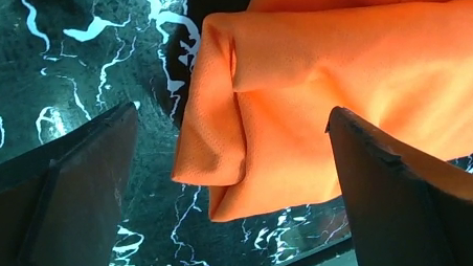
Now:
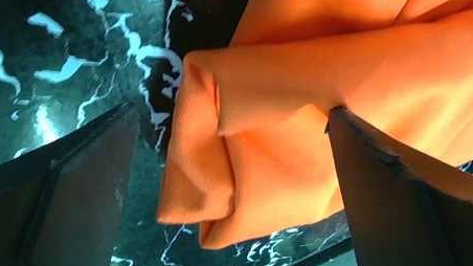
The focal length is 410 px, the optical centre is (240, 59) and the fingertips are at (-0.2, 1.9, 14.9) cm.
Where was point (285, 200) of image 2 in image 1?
[293, 170]
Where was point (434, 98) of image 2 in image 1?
[441, 73]
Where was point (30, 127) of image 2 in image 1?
[56, 85]
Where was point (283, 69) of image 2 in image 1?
[295, 32]
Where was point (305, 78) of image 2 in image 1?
[315, 41]
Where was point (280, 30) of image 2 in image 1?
out of view
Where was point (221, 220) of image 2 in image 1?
[232, 186]
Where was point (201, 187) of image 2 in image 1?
[215, 149]
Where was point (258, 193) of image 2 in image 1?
[269, 160]
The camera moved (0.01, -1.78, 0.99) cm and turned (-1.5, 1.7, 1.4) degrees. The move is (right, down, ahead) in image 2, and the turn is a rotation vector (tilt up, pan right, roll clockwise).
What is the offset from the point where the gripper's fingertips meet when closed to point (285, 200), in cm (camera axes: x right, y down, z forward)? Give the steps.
In image 1: (293, 170)
Lens distortion: small
Without the rotation = (293, 170) rotated by (1.5, -1.7, -1.4) degrees = (283, 157)
Shift in y = 157 - 200 = -43 px
Pixels from centre = 157 - 59 = 98 px
Depth = (focal length * move down - pixels from centre * move ahead) / shift = (410 * (-1.78) - 98 * 0.99) / (-43) = (-729.8 - 97.02) / (-43) = -826.82 / (-43) = 19.2 cm
Right of the camera = (x - centre x) * depth / focal length = (285 - 240) * 19.2 / 410 = 2.1 cm
Down from the camera = (y - centre y) * depth / focal length = (200 - 59) * 19.2 / 410 = 6.6 cm
From the fingertips = (right, down, depth) - fingertips = (2.1, 6.6, 19.2) - (-0.2, 1.9, 14.9) = (2.3, 4.7, 4.3) cm
Would the fingertips close on that exact spot? no
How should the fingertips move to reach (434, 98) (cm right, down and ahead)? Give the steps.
In image 1: (441, 73)
Lens distortion: small
Without the rotation = (441, 73) rotated by (1.5, -1.7, -1.4) degrees = (426, 57)
Shift in y = 57 - 98 = -41 px
Pixels from centre = 57 - 59 = -2 px
Depth = (focal length * move down - pixels from centre * move ahead) / shift = (410 * (-1.78) - (-2) * 0.99) / (-41) = (-729.8 - (-1.98)) / (-41) = -727.82 / (-41) = 17.8 cm
Right of the camera = (x - centre x) * depth / focal length = (434 - 240) * 17.8 / 410 = 8.4 cm
Down from the camera = (y - centre y) * depth / focal length = (98 - 59) * 17.8 / 410 = 1.7 cm
From the fingertips = (right, down, depth) - fingertips = (8.4, 1.7, 17.8) - (-0.2, 1.9, 14.9) = (8.6, -0.2, 2.9) cm
Would the fingertips close on that exact spot? no
